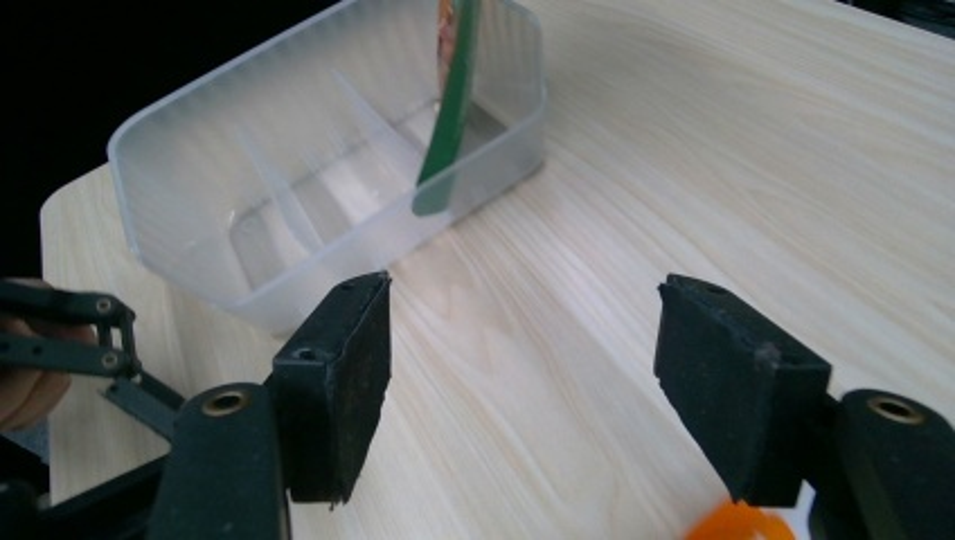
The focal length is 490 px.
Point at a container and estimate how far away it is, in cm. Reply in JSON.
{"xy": [266, 163], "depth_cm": 35.2}
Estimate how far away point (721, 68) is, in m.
0.346
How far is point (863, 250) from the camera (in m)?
0.248
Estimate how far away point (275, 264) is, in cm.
33.2
